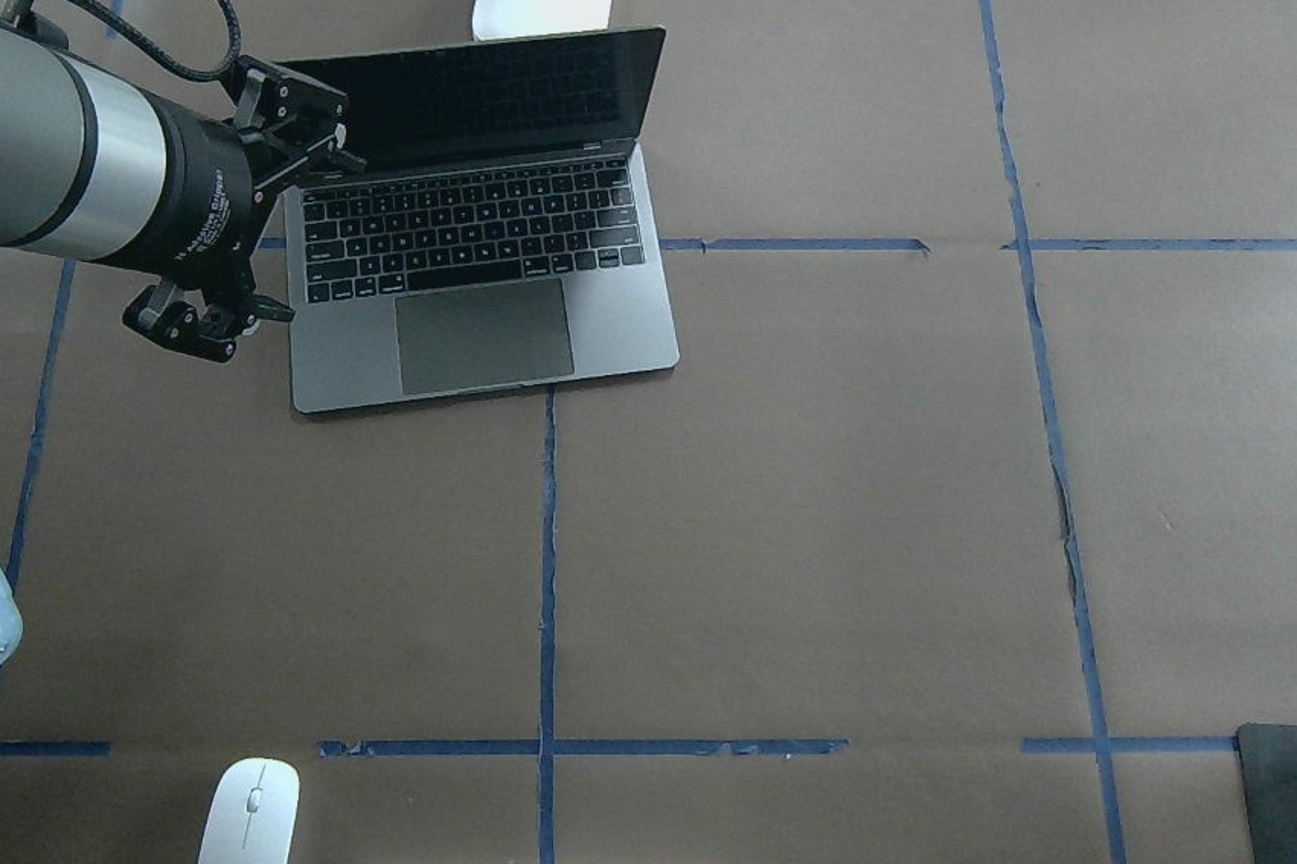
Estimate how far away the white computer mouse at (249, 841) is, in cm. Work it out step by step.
True size: about 5.8 cm
Endpoints: (205, 834), (293, 848)
Apparent size = sqrt((293 - 205)^2 + (848 - 834)^2) = 89 px
Focal length: about 1070 px
Depth = focal length * true size / apparent size = 1070 * 5.8 / 89 = 69.7 cm
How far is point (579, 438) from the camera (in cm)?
83.7
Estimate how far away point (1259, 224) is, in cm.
90.4
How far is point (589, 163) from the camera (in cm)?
92.1
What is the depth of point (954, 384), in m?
0.86
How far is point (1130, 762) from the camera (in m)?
0.76
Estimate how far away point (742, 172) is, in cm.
92.6
